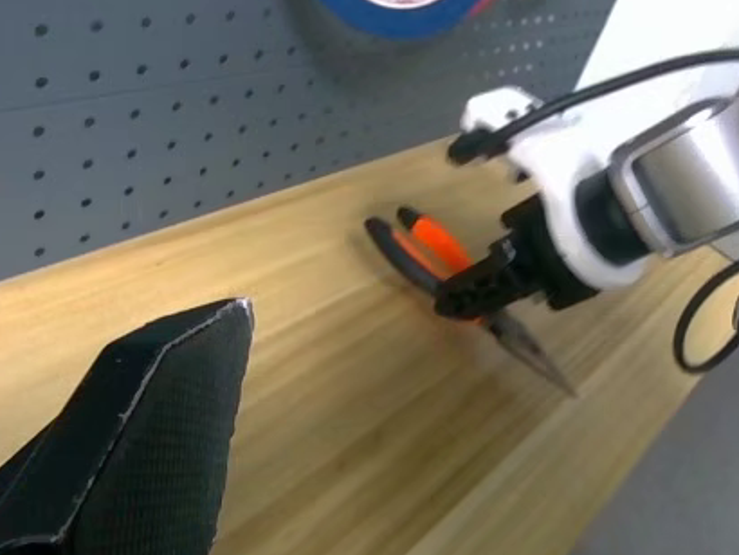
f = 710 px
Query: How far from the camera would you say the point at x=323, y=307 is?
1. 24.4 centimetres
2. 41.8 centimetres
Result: 2
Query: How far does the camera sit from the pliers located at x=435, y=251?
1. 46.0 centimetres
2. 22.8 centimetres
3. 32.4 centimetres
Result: 1
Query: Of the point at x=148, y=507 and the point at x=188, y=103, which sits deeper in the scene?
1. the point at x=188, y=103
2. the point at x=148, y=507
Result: 1
